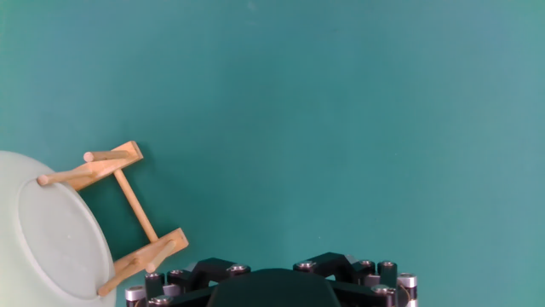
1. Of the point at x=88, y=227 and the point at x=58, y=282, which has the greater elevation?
point at x=58, y=282
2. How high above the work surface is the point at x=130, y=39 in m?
0.000
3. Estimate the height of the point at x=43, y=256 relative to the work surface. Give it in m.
0.140
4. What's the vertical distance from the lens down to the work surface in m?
0.450
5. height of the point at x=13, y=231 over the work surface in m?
0.156
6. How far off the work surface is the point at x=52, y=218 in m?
0.102
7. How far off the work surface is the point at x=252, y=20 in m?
0.000
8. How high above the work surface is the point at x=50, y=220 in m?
0.106
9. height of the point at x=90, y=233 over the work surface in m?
0.053
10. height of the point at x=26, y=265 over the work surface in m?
0.160
